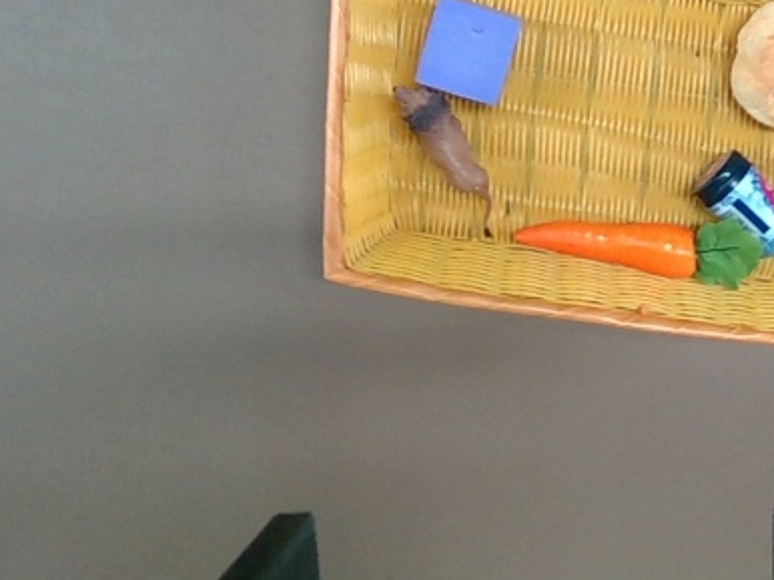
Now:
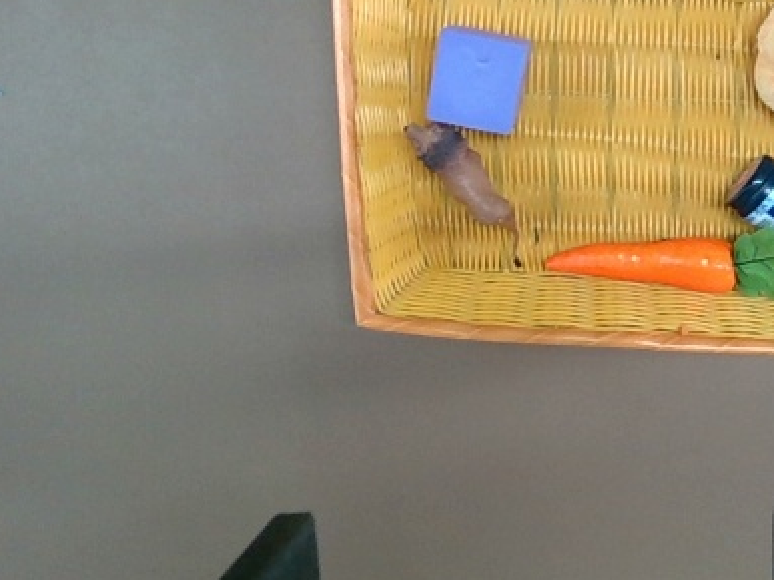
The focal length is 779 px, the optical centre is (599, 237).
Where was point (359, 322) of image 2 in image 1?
[328, 275]
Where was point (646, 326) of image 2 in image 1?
[607, 303]
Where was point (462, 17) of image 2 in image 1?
out of view
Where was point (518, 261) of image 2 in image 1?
[487, 232]
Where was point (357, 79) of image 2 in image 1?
[350, 35]
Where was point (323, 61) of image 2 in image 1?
[312, 15]
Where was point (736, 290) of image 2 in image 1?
[695, 276]
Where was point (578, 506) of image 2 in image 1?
[522, 477]
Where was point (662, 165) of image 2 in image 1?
[635, 152]
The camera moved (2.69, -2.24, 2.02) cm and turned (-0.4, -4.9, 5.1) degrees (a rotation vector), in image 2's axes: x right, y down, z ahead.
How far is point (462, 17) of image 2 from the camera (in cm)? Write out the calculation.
In image 1: out of view, so can't triangulate
Depth by eye ≈ 57.4 cm
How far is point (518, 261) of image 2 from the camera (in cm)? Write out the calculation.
In image 1: (487, 232)
Lens distortion: small
Corrected for the turn = (487, 232) rotated by (0.4, 4.9, -5.1) degrees = (554, 234)
Parallax in x = 554 − 518 = 36 px
Pixels from centre = 554 − 599 = -45 px
Depth = (focal length × move right − pixels from centre × move ahead) / parallax = (779 × 2.69 − (-45) × 2.02) / 36 = (2095.51 − (-90.9)) / 36 = 2186.41 / 36 = 60.7 cm
